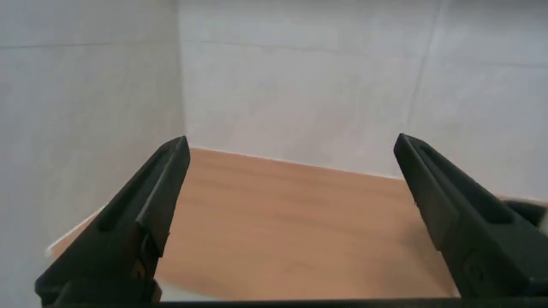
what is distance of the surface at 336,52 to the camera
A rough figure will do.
approx. 85 centimetres
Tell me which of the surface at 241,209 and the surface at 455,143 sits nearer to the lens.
the surface at 241,209
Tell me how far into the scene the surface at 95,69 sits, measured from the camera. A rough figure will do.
approx. 64 centimetres
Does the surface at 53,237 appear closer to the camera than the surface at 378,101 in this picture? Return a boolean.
true
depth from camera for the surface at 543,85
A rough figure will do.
approx. 77 centimetres
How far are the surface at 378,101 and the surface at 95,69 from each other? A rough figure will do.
approx. 79 centimetres
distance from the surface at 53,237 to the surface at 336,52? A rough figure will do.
approx. 88 centimetres
